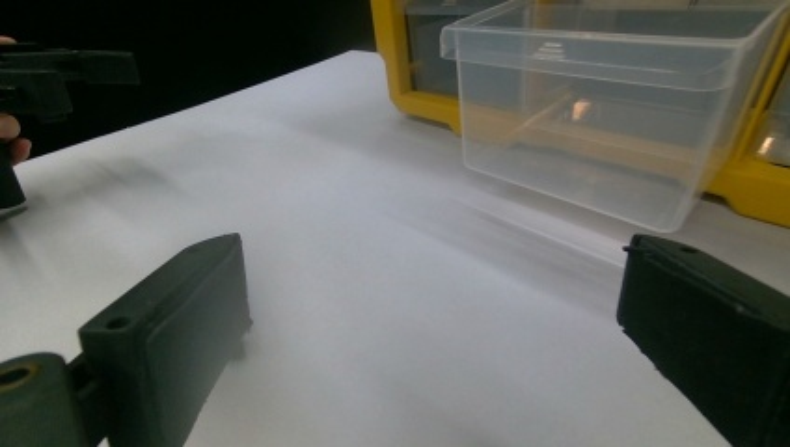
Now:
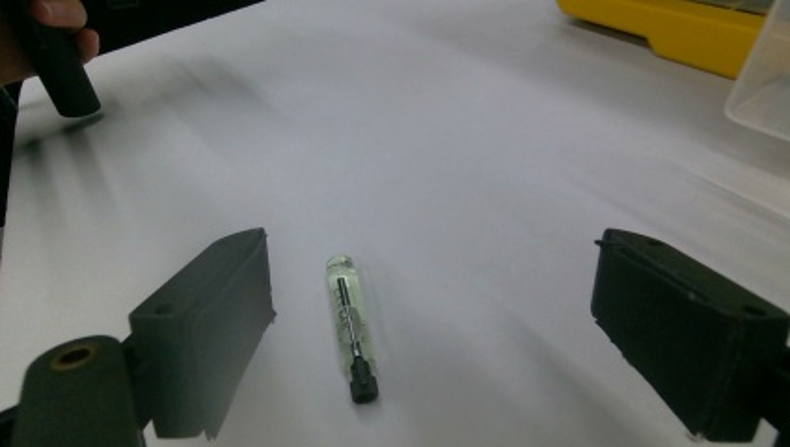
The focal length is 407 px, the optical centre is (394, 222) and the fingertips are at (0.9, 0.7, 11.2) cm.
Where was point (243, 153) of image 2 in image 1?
[154, 223]
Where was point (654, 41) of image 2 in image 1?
[454, 126]
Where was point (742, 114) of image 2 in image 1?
[476, 164]
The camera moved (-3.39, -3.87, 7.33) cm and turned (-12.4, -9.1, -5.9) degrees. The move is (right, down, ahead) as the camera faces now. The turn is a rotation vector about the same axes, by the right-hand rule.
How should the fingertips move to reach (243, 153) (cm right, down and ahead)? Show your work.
Match in image 1: (154, 223)
Lens distortion: small
Corrected for the turn = (154, 223) rotated by (12.4, 9.1, 5.9) degrees = (235, 116)
Parallax in y = 116 − 153 = -37 px
Pixels from centre = 116 − 222 = -106 px
Depth = (focal length × move down − pixels from centre × move ahead) ÷ parallax = (407 × (-3.87) − (-106) × 7.33) ÷ (-37) = (-1575.09 − (-776.98)) ÷ (-37) = -798.11 ÷ (-37) = 21.6 cm
Right of the camera = (x − centre x) × depth ÷ focal length = (243 − 394) × 21.6 ÷ 407 = -8.0 cm
Down from the camera = (y − centre y) × depth ÷ focal length = (153 − 222) × 21.6 ÷ 407 = -3.7 cm
Offset = (right, down, depth) − fingertips = (-8.0, -3.7, 21.6) − (0.9, 0.7, 11.2) = (-8.9, -4.4, 10.4) cm
Would the fingertips close on that exact spot? no
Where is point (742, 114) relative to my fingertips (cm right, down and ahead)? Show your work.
Match in image 1: (476, 164)
Lens distortion: small
Corrected for the turn = (476, 164) rotated by (12.4, 9.1, 5.9) degrees = (564, 78)
Parallax in x = 564 − 742 = -178 px
Pixels from centre = 564 − 394 = 170 px
Depth = (focal length × move right − pixels from centre × move ahead) ÷ parallax = (407 × (-3.39) − 170 × 7.33) ÷ (-178) = (-1379.73 − 1246.1) ÷ (-178) = -2625.83 ÷ (-178) = 14.8 cm
Right of the camera ≈ 12.8 cm
Down from the camera ≈ -4.0 cm
Offset = (right, down, depth) − fingertips = (12.8, -4.0, 14.8) − (0.9, 0.7, 11.2) = (11.9, -4.7, 3.6) cm
Would the fingertips close on that exact spot? no
